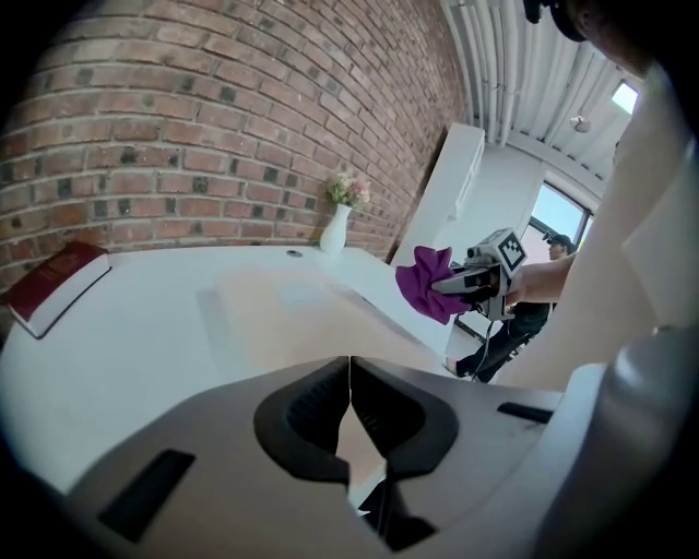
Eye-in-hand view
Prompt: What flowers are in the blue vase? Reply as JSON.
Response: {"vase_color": "white", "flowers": "pale pink and cream blooms with greenery", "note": "the vase is white, not blue"}

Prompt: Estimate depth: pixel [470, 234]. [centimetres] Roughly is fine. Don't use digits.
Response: One hundred ninety-eight centimetres

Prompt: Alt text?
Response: A wrist-camera view of a white table by a brick wall, with a second hand-held gripper holding a purple cloth.

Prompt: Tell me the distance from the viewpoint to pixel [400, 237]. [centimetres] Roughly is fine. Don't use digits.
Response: One hundred forty-nine centimetres

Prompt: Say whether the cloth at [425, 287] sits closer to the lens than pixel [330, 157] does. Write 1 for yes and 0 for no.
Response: 1

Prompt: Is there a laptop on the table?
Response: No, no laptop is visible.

